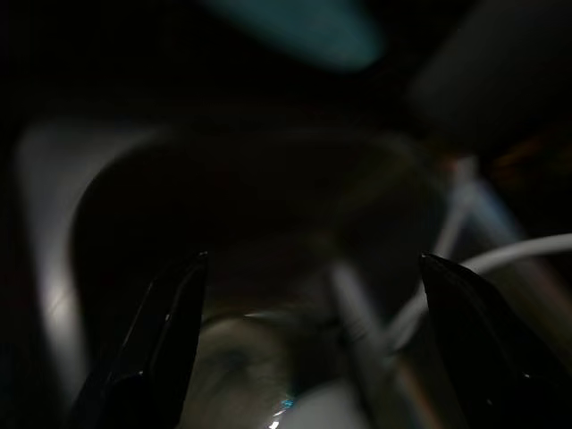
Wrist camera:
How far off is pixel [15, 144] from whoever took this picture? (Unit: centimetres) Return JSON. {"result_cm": 16.7}
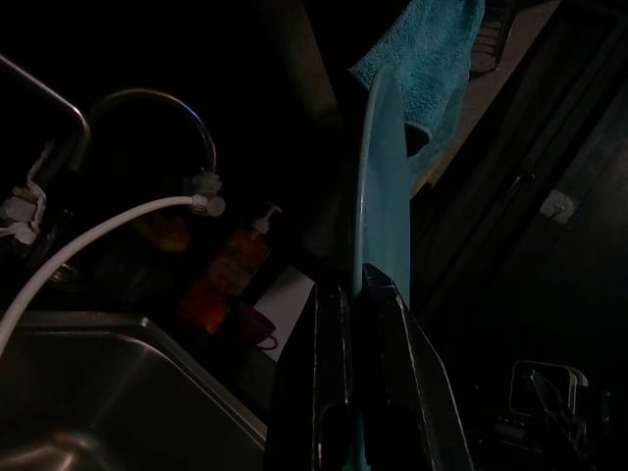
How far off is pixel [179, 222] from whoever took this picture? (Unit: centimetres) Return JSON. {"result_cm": 70.3}
